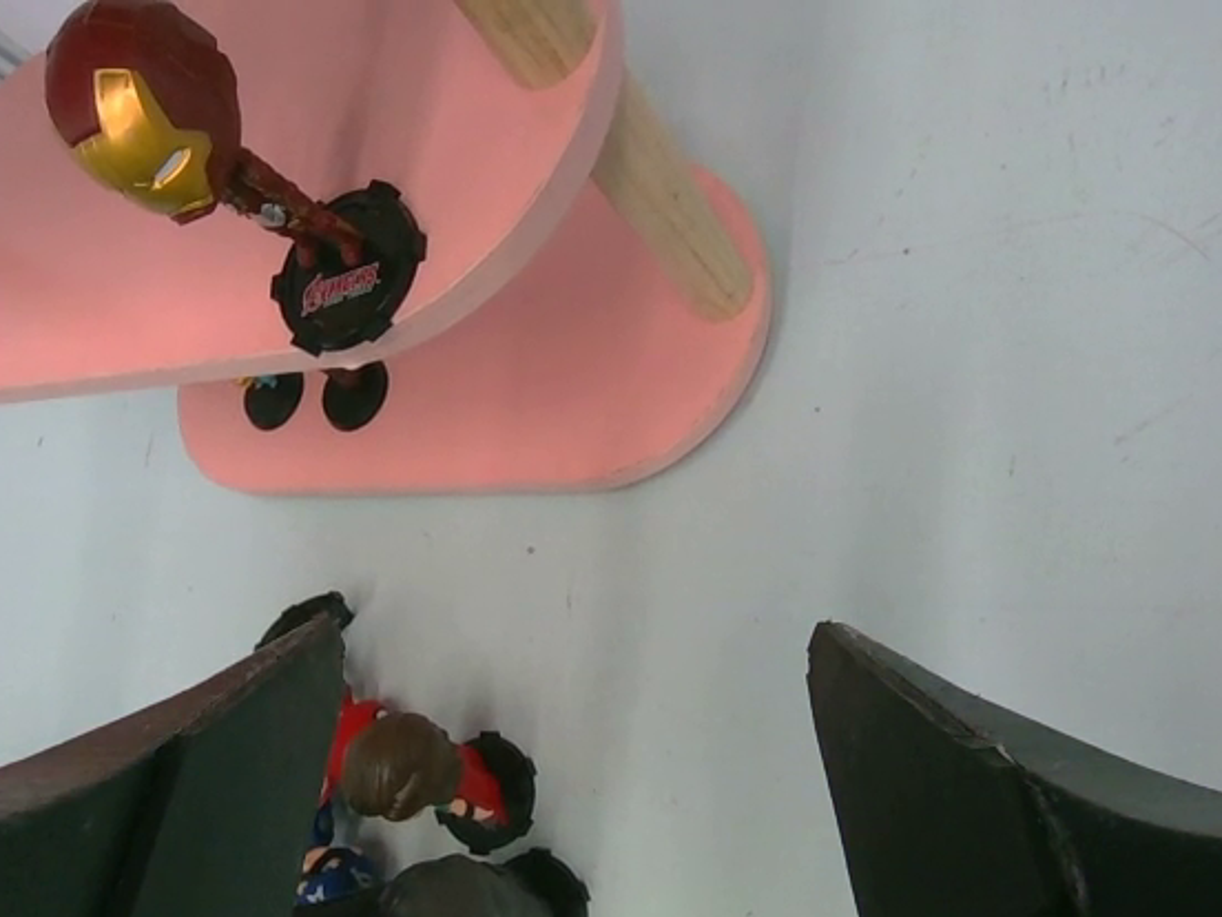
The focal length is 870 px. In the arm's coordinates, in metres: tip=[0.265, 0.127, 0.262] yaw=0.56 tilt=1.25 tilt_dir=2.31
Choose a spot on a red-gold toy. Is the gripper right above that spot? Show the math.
Red-gold toy: pixel (140, 100)
Spot straight below the gripper: (862, 740)
Offset right in the image: about -0.093 m
Offset up in the image: about 0.128 m
Image right, in the arm's axes = (cos(yaw), sin(yaw)) = (cos(0.56), sin(0.56)) = (0.847, 0.531)
Image up, in the arm's axes = (-sin(yaw), cos(yaw)) = (-0.531, 0.847)
Move = offset right * image right + offset up * image up = -0.093 * (0.847, 0.531) + 0.128 * (-0.531, 0.847) = (-0.147, 0.059) m
Goal = tip + move = (0.265, 0.127) + (-0.147, 0.059) = (0.118, 0.186) m
Length of the move = sqrt((-0.147)^2 + 0.059^2) = 0.158 m
Lined up (within 0.02 m)? 0.158 >= 0.02, so no
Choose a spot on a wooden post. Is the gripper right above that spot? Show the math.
Wooden post: pixel (665, 204)
Spot straight below the gripper: (862, 740)
Offset right in the image: about -0.026 m
Offset up in the image: about 0.184 m
Image right, in the arm's axes = (cos(yaw), sin(yaw)) = (cos(0.56), sin(0.56)) = (0.847, 0.531)
Image up, in the arm's axes = (-sin(yaw), cos(yaw)) = (-0.531, 0.847)
Move = offset right * image right + offset up * image up = -0.026 * (0.847, 0.531) + 0.184 * (-0.531, 0.847) = (-0.120, 0.142) m
Goal = tip + move = (0.265, 0.127) + (-0.120, 0.142) = (0.145, 0.269) m
Length of the move = sqrt((-0.120)^2 + 0.142^2) = 0.186 m
Lined up (within 0.02 m)? 0.186 >= 0.02, so no
